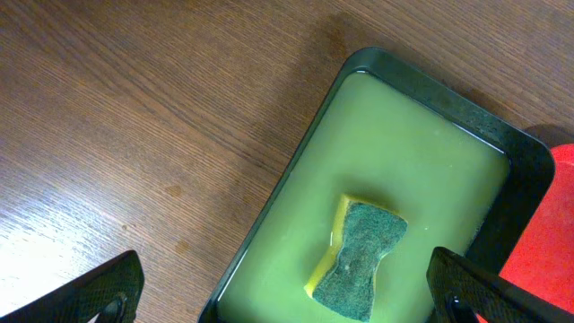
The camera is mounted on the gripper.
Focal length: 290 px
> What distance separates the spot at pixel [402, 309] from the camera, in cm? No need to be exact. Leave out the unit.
26
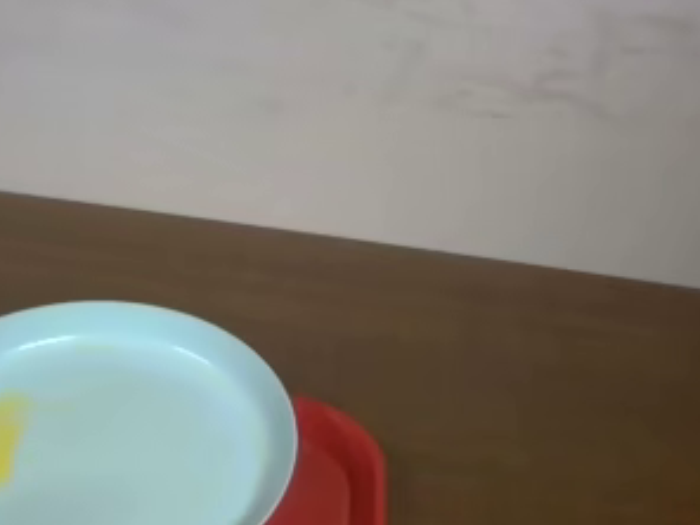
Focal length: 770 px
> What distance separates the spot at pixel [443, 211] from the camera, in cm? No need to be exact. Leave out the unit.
63
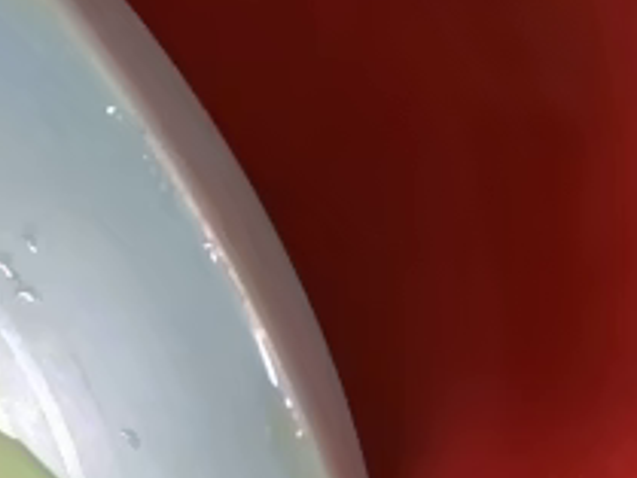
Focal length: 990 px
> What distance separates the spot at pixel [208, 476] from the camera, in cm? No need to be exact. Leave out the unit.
10
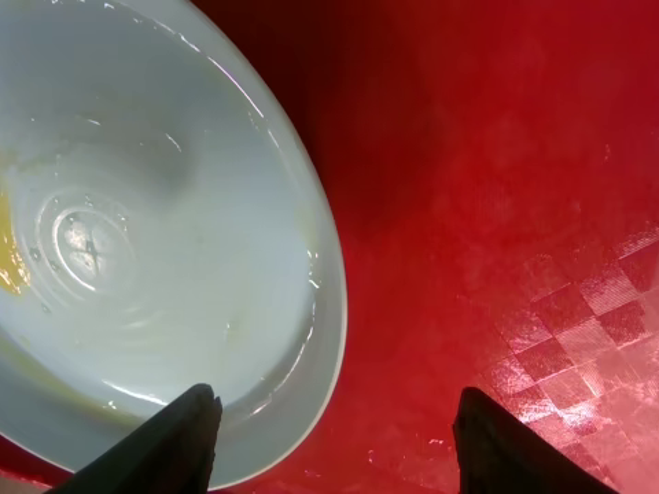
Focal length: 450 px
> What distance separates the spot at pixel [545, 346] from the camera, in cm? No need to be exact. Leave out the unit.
13
